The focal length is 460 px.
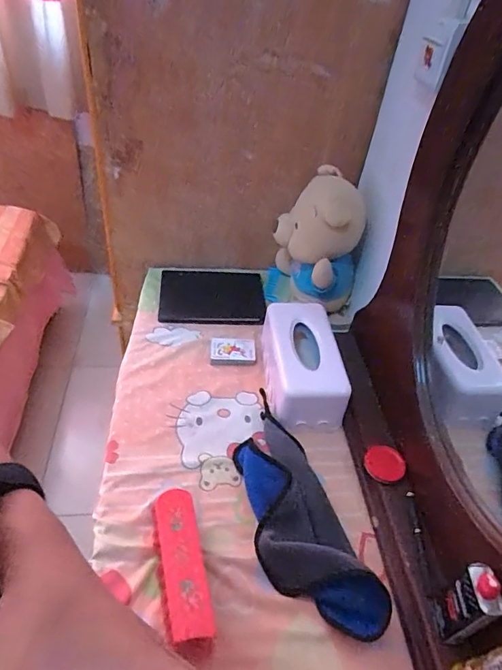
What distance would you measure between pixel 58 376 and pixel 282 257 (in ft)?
4.962

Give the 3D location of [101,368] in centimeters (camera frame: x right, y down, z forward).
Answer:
(-71.1, 16.0, 216.0)

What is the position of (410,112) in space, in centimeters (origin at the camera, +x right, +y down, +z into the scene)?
(26.4, -36.9, 75.4)

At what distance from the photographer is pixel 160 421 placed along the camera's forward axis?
0.799m

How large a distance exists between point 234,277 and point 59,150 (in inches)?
44.72

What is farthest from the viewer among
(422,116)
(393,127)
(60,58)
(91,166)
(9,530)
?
(91,166)

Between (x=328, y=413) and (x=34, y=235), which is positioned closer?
(x=328, y=413)

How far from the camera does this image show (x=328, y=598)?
590 millimetres

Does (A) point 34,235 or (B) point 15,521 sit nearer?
(B) point 15,521

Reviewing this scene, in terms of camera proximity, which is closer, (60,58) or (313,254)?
(313,254)

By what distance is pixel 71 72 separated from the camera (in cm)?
157.1

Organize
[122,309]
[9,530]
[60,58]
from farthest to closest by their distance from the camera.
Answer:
1. [60,58]
2. [122,309]
3. [9,530]

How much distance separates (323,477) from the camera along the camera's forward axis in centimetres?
75.2

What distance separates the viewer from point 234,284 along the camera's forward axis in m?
1.095

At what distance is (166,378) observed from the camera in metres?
0.865

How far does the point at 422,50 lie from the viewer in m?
0.650

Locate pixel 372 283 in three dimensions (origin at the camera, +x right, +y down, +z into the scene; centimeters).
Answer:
(26.3, -11.1, 98.8)

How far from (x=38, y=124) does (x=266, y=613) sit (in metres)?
1.788

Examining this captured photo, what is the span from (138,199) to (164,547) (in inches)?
30.80

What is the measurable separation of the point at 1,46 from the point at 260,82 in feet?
3.843

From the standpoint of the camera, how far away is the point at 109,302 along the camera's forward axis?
6.831 ft

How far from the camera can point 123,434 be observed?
0.772 meters

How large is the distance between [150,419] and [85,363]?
1.480 m
